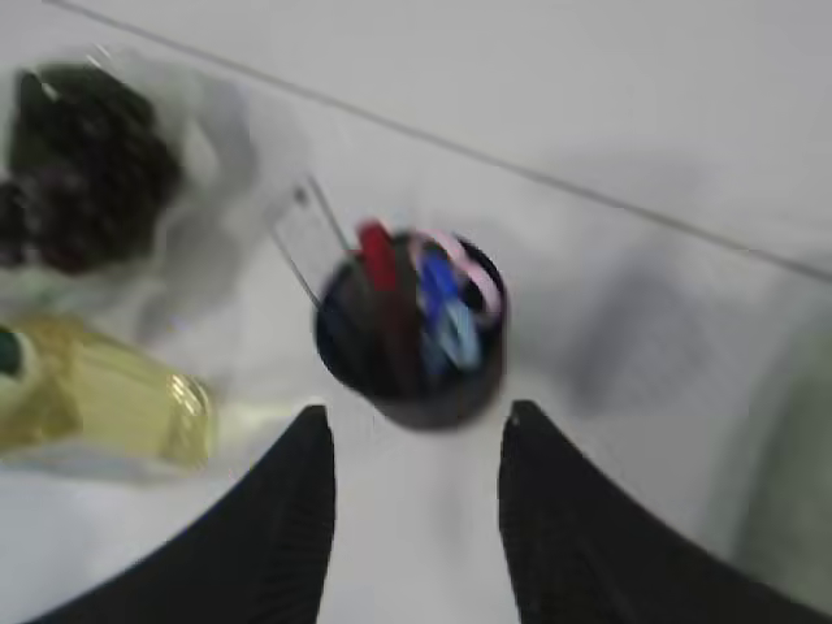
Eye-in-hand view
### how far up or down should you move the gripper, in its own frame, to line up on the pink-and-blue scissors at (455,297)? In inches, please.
down: 1.4 inches

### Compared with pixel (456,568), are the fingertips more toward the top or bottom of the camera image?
top

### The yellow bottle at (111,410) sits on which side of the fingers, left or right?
left

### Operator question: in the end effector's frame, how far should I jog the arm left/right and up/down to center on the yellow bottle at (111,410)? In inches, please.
left: 4.9 inches, down: 3.3 inches

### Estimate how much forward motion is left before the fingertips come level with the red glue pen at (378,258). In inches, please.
~6.0 inches

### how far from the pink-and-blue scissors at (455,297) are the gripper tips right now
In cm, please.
~13.4 centimetres

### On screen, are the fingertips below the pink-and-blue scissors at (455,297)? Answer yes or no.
yes

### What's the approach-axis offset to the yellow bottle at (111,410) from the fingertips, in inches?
~5.0 inches

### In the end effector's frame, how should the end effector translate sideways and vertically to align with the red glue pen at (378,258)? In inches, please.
left: 0.5 inches, down: 1.1 inches

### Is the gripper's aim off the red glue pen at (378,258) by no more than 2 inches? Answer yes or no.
yes

